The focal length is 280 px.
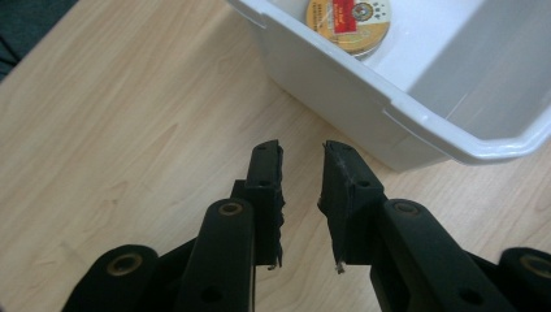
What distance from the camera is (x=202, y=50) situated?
0.281 meters

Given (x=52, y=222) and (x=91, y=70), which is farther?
(x=91, y=70)

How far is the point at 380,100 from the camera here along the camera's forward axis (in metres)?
0.122

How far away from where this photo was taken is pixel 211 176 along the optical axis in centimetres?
25.6

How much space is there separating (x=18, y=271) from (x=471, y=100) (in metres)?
0.438

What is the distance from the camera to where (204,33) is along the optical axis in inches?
11.19

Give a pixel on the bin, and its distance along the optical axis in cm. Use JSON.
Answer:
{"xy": [416, 124], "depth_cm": 11.5}

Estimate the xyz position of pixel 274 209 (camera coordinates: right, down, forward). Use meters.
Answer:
(0.000, 0.015, 0.081)

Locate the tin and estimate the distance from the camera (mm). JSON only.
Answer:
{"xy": [348, 18], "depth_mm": 241}

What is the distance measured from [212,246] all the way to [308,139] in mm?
195

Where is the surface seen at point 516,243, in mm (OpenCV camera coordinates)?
(181, 66, 211)

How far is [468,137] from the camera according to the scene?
0.109 metres

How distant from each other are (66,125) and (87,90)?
1.65 inches

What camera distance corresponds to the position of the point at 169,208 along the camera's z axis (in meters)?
0.256

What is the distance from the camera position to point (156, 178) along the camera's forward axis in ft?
0.865

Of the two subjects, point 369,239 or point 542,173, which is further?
point 542,173

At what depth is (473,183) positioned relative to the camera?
0.222m

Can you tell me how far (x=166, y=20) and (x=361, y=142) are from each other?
0.771 ft

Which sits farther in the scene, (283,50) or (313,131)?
(313,131)
